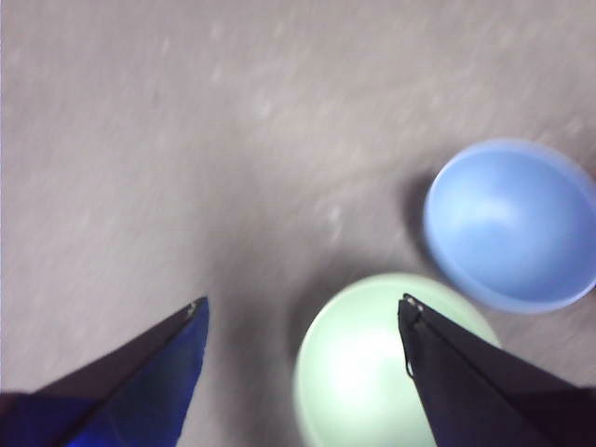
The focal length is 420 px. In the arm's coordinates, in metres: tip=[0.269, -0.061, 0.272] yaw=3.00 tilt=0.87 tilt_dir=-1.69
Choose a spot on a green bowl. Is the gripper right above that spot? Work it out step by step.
Green bowl: pixel (357, 399)
Spot straight below the gripper: (314, 397)
Error right in the picture ~ 0.035 m
Error up in the picture ~ 0.004 m
Picture right, in the arm's axes = (cos(yaw), sin(yaw)) = (cos(3.00), sin(3.00)) = (-0.990, 0.141)
Picture up, in the arm's axes = (-sin(yaw), cos(yaw)) = (-0.141, -0.990)
Move = error right * picture right + error up * picture up = 0.035 * (-0.990, 0.141) + 0.004 * (-0.141, -0.990) = (-0.035, 0.001) m
Goal = tip + move = (0.269, -0.061) + (-0.035, 0.001) = (0.234, -0.060) m
Length of the move = sqrt((-0.035)**2 + 0.001**2) = 0.035 m
Lined up (within 0.02 m)? 0.035 >= 0.02, so no
